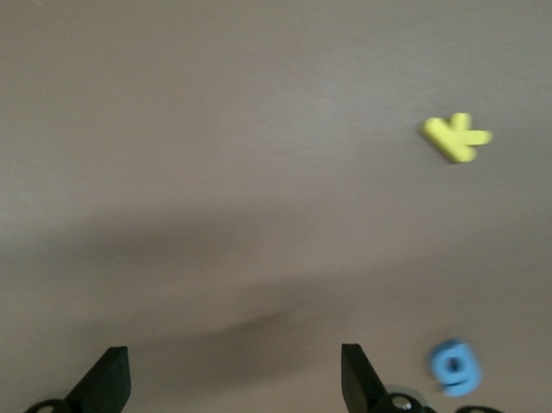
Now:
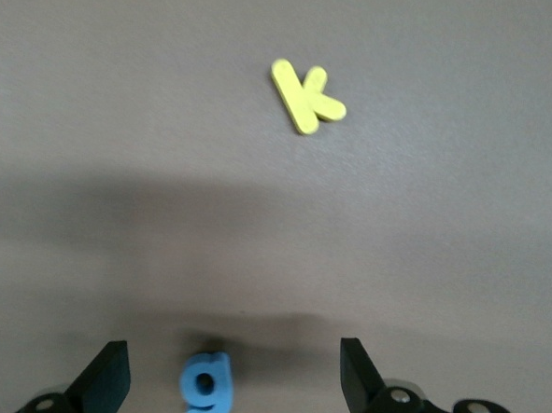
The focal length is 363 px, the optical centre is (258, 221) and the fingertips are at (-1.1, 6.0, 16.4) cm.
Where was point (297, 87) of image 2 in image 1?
[447, 132]
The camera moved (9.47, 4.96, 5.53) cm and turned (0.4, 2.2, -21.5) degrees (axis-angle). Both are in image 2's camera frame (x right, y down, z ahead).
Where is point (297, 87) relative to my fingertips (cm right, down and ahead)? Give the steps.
Same point in image 1: (447, 132)
Lens distortion: small
Without the rotation = (447, 132) rotated by (-0.4, -2.2, 21.5) degrees = (448, 208)
Shift in x = 448 − 297 = 151 px
Pixels from centre = 448 − 258 = 190 px
Depth = (focal length × move right − pixels from centre × move ahead) / shift = (363 × 9.47 − 190 × 5.53) / 151 = (3437.61 − 1050.7) / 151 = 2386.91 / 151 = 15.8 cm
Right of the camera = (x − centre x) × depth / focal length = (297 − 258) × 15.8 / 363 = 1.7 cm
Down from the camera = (y − centre y) × depth / focal length = (87 − 221) × 15.8 / 363 = -5.8 cm
Offset = (right, down, depth) − fingertips = (1.7, -5.8, 15.8) − (-1.1, 6.0, 16.4) = (2.8, -11.8, -0.6) cm
Would the fingertips close on that exact spot? no
